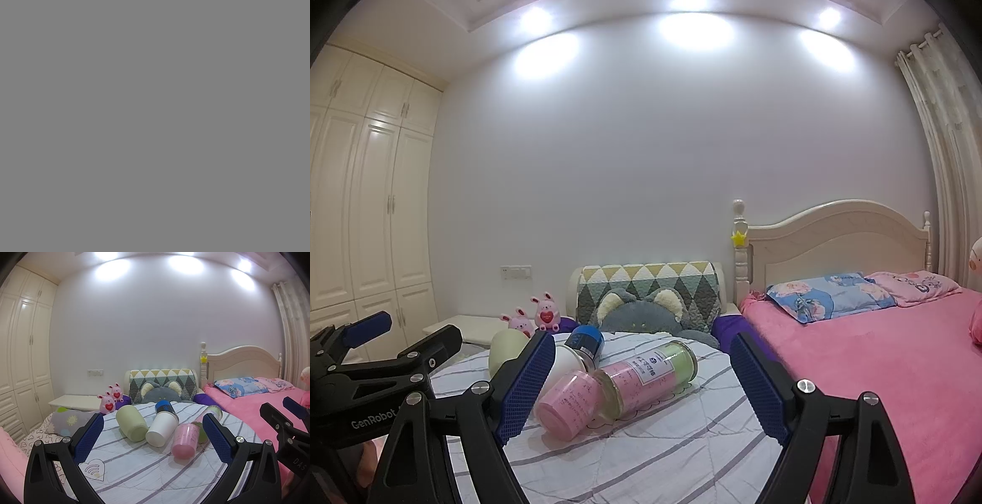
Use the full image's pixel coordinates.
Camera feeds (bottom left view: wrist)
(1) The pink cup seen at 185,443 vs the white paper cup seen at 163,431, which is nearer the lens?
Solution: the pink cup
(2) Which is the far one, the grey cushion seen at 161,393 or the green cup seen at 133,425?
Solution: the grey cushion
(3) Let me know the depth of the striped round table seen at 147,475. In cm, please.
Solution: 17.9 centimetres
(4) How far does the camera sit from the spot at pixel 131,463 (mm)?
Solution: 213 millimetres
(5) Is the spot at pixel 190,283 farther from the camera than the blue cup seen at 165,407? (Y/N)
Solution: Y
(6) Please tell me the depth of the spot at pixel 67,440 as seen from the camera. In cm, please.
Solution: 6.1 centimetres
